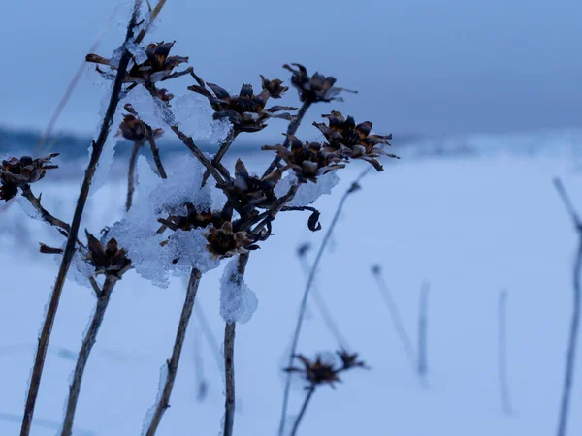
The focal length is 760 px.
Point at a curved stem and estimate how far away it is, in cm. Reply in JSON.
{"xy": [289, 132], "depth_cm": 30.1}
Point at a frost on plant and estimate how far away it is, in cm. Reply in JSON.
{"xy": [236, 295], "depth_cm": 29.7}
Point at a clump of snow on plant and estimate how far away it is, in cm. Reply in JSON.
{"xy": [162, 205], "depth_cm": 29.2}
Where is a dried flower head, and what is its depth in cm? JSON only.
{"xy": [243, 105], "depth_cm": 28.0}
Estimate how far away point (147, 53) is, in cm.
27.0
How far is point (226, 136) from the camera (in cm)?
28.8
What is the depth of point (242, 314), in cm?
29.7
